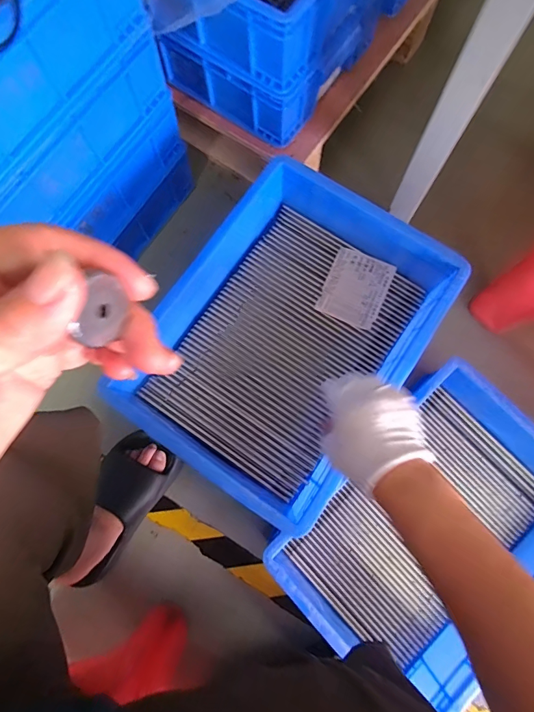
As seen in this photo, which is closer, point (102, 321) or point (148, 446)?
point (102, 321)

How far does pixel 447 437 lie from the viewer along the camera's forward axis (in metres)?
0.646

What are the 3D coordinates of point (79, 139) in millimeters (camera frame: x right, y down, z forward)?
(-233, -269, 486)

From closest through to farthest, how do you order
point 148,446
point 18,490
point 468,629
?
point 468,629 → point 18,490 → point 148,446

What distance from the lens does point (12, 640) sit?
292 millimetres

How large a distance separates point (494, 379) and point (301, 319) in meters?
0.473

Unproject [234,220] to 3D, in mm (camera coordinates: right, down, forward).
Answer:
(-43, -182, 525)

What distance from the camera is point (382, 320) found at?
56.8 centimetres

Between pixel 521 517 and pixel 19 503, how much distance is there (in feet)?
2.212

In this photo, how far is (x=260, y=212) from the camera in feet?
1.867

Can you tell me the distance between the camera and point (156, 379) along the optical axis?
54.8cm

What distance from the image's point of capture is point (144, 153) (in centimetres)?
59.4

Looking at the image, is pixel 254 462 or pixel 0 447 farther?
pixel 254 462

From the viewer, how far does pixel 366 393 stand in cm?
39.1

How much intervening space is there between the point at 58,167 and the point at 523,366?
32.36 inches

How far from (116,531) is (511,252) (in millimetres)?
888

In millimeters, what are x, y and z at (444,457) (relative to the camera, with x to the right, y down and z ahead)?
(291, 167, 644)

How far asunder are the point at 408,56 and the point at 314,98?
343 mm

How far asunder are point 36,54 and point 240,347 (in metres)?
0.387

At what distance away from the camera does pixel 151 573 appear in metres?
0.617

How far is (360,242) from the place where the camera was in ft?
1.888

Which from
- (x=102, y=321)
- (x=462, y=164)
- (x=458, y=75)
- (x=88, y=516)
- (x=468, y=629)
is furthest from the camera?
(x=462, y=164)
